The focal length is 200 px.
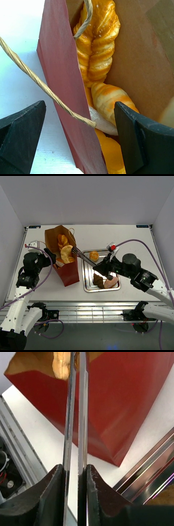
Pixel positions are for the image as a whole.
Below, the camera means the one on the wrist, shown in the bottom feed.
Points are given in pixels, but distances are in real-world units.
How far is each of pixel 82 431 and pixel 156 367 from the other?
0.902 ft

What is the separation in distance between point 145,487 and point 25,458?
13.00 inches

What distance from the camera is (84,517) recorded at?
11.5 centimetres

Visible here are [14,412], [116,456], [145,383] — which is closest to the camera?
[145,383]

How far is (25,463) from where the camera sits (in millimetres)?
539

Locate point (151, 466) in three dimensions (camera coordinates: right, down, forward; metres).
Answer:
(0.133, 0.057, 0.412)

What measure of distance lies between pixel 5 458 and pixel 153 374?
411mm

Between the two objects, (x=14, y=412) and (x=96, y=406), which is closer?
(x=96, y=406)

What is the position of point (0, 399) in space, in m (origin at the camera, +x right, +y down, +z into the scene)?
(-0.312, -0.143, 0.716)

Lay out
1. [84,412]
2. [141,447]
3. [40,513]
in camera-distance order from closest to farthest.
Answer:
[40,513] < [84,412] < [141,447]

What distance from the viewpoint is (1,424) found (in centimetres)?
65.0

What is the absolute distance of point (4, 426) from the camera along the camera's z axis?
642mm

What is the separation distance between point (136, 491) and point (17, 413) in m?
0.439

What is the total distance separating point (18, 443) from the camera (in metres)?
0.583

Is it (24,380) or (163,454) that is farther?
(163,454)

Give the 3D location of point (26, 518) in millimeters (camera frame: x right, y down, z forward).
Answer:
(-18, 24, 59)

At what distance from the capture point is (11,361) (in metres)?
0.285

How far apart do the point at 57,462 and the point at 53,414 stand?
0.640 ft

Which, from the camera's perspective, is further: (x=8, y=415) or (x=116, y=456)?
(x=8, y=415)

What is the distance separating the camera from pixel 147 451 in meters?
0.429

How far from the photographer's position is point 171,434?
1.384 feet

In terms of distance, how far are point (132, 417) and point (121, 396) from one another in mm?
78

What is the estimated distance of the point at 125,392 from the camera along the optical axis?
29.9cm
